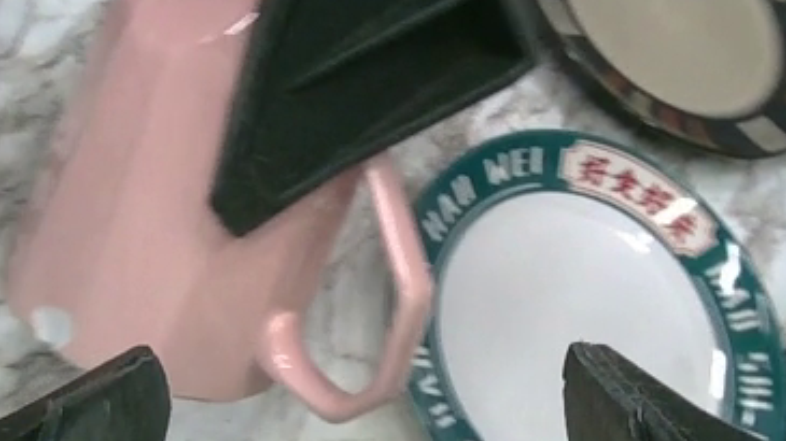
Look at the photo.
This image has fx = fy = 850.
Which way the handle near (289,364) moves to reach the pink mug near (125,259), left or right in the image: left.
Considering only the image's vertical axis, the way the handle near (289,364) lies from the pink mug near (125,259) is down.
